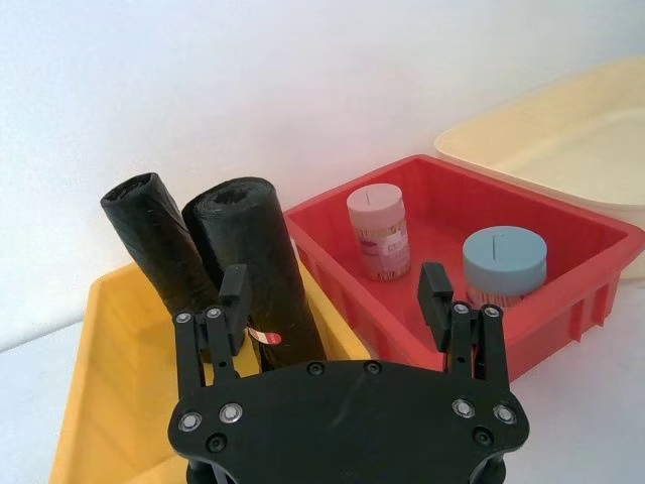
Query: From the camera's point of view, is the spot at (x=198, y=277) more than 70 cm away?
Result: no
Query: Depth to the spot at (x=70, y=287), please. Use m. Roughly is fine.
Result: The depth is 0.42 m.
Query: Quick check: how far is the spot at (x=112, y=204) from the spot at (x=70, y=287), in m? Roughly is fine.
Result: Around 0.22 m.
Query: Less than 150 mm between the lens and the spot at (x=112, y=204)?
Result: no
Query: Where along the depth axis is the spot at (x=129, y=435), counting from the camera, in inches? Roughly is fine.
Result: That's 11 in.
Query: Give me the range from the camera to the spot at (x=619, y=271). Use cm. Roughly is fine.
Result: The camera is 25 cm from the spot at (x=619, y=271).
